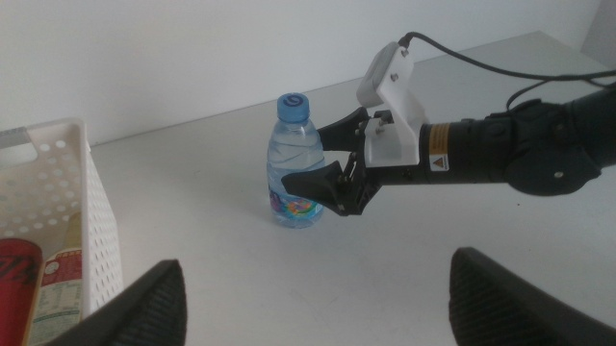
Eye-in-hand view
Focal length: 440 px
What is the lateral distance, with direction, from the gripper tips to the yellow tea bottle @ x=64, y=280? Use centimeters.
It's 21 centimeters to the left.
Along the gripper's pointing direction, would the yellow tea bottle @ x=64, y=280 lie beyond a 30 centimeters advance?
Nope
